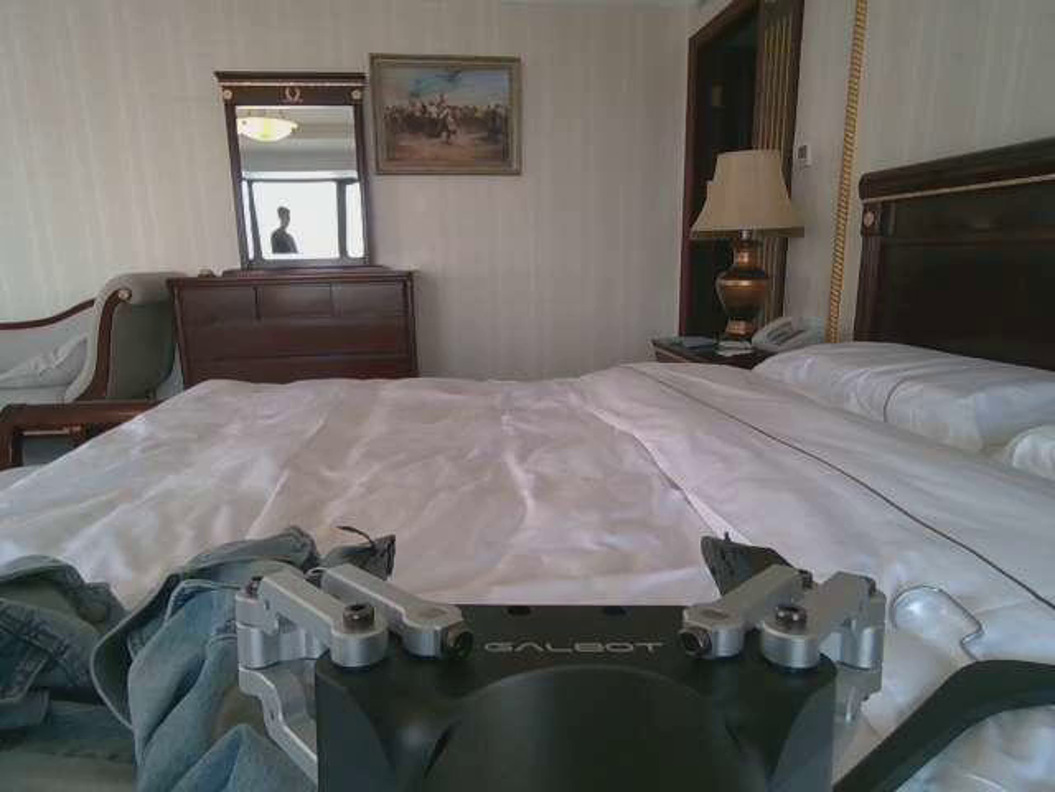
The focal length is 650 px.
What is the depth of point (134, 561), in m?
0.761
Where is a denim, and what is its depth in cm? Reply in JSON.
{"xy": [162, 667], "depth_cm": 40.6}
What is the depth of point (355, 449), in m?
1.181
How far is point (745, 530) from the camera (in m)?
0.755
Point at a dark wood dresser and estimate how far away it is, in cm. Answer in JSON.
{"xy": [251, 325], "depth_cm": 314.0}
